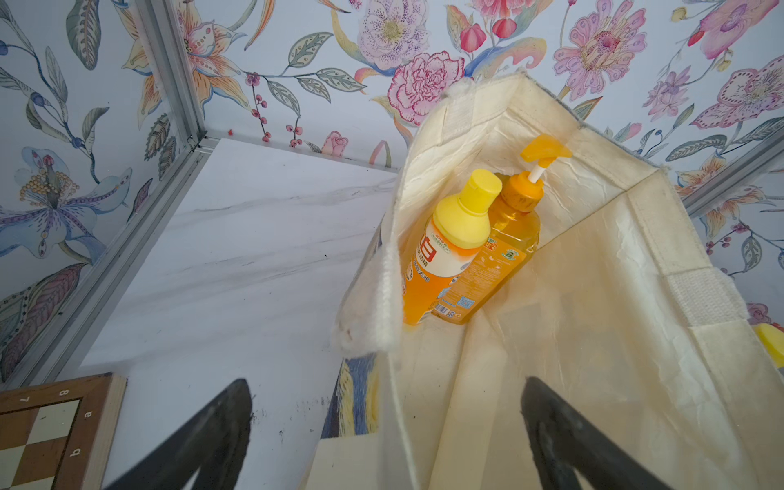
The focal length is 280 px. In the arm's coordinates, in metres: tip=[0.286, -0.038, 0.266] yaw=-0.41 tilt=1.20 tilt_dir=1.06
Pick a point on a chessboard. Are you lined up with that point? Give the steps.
Chessboard: at (80, 424)
Spot straight below the gripper: (388, 394)
Error right in the image ~ -0.213 m
Error up in the image ~ 0.020 m (measured parallel to the ground, though from here the point appears below the landing spot)
Image right, in the arm's axes = (cos(yaw), sin(yaw)) = (cos(-0.41), sin(-0.41)) = (0.917, -0.399)
Image up, in the arm's axes = (-sin(yaw), cos(yaw)) = (0.399, 0.917)
Move = error right * image right + error up * image up = -0.213 * (0.917, -0.399) + 0.020 * (0.399, 0.917) = (-0.187, 0.103) m
Goal = tip + move = (0.286, -0.038) + (-0.187, 0.103) = (0.099, 0.065) m
Length of the move = sqrt((-0.187)**2 + 0.103**2) = 0.213 m
Lined up (within 0.02 m)? 0.213 >= 0.02, so no
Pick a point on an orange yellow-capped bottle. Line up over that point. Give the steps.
Orange yellow-capped bottle: at (455, 235)
Spot straight below the gripper: (388, 394)
Error right in the image ~ 0.075 m
Error up in the image ~ 0.134 m
Image right, in the arm's axes = (cos(yaw), sin(yaw)) = (cos(-0.41), sin(-0.41)) = (0.917, -0.399)
Image up, in the arm's axes = (-sin(yaw), cos(yaw)) = (0.399, 0.917)
Move = error right * image right + error up * image up = 0.075 * (0.917, -0.399) + 0.134 * (0.399, 0.917) = (0.122, 0.093) m
Goal = tip + move = (0.286, -0.038) + (0.122, 0.093) = (0.408, 0.055) m
Length of the move = sqrt(0.122**2 + 0.093**2) = 0.153 m
Already lined up (within 0.02 m)? 0.153 >= 0.02, so no
